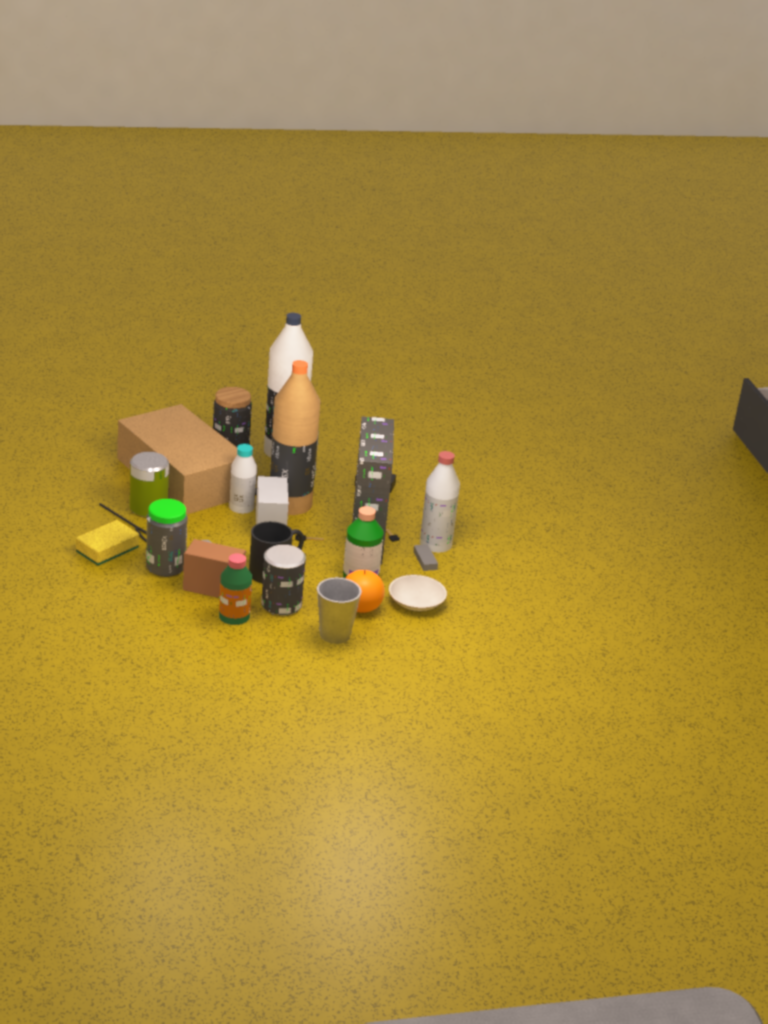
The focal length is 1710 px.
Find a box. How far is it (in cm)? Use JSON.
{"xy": [184, 452], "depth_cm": 337.8}
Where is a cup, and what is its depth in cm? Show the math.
Position in the image: (337, 608)
Endpoints: (339, 578), (339, 643)
Span in the image = 643 - 578 = 65 px
Real span ~ 11.5 cm
Distance from the camera = focal length * real span / span in the image = 1710 * 11.5 / 65 = 302.5 cm
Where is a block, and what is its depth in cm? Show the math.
Position in the image: (206, 566)
Endpoints: (206, 594), (217, 544)
Span in the image = sqrt((217 - 206)**2 + (594 - 544)**2) = 51 px
Real span ~ 9.3 cm
Distance from the camera = focal length * real span / span in the image = 1710 * 9.3 / 51 = 311.8 cm
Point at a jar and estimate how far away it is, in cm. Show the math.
Position in the image: (233, 415)
Endpoints: (232, 387), (232, 443)
Span in the image = 443 - 387 = 56 px
Real span ~ 11.4 cm
Distance from the camera = focal length * real span / span in the image = 1710 * 11.4 / 56 = 348.1 cm
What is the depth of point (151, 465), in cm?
328.5
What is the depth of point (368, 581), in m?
3.079
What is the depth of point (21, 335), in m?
3.964
